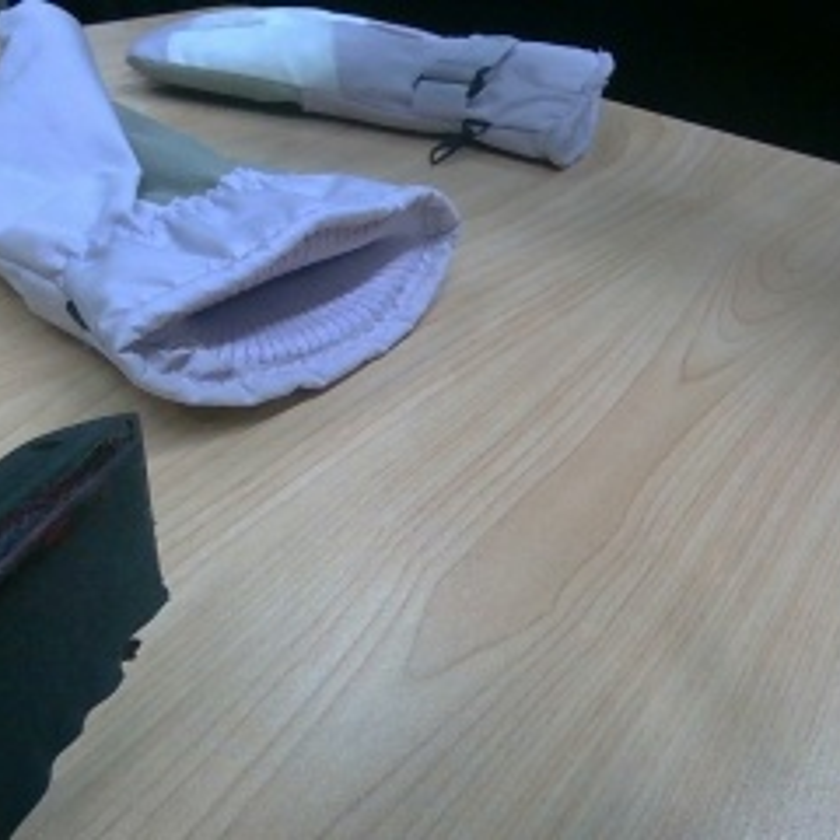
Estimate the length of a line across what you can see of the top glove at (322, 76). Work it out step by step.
Actual size ≈ 23.5 cm
Edges: (135, 49), (595, 116)
Apparent size = √((595 − 135)² + (116 − 49)²) = 465 px
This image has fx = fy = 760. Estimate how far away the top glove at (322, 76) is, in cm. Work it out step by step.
Depth = focal length × actual size / apparent size = 760 × 23.5 / 465 = 38.4 cm
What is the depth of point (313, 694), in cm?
13.8
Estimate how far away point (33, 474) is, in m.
0.070
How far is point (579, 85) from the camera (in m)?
0.360
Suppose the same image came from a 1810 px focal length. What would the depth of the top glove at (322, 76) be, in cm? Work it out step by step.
Depth = focal length × actual size / apparent size = 1810 × 23.5 / 465 = 91.5 cm
